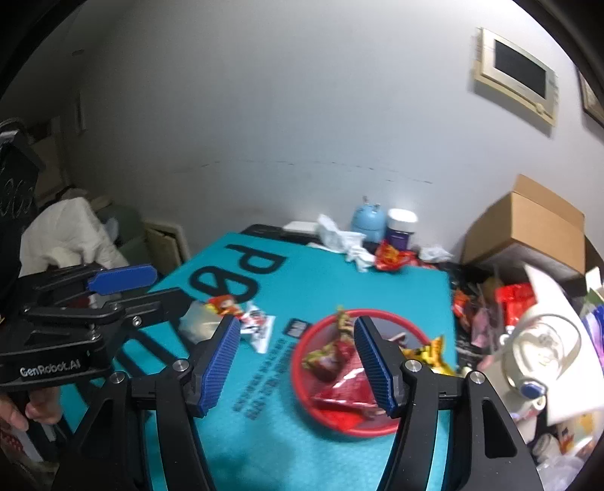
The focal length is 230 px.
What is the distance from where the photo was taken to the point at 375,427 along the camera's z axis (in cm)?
17.4

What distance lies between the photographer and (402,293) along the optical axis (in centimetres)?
40.9

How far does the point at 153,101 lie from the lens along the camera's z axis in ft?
2.174

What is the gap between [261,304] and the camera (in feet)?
1.348

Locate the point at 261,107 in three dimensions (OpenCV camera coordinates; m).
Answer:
(-0.098, -0.407, 0.533)

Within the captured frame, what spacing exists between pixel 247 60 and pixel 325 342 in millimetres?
704

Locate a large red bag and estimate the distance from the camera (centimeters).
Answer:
(347, 389), 18.5 centimeters

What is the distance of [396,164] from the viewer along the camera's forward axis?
1.546 ft

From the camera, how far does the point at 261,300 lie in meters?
0.419

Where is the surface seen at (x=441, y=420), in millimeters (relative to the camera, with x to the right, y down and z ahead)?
(182, 205, 196)

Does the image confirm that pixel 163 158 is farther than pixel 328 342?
Yes

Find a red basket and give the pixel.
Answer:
[296, 365]

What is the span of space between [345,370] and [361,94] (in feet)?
1.754

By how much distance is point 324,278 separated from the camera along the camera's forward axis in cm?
46.3

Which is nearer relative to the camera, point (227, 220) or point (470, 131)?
point (470, 131)

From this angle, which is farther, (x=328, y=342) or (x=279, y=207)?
(x=279, y=207)

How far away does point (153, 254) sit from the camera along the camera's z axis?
1129 mm

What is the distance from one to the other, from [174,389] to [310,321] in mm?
325

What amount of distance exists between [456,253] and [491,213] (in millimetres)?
195
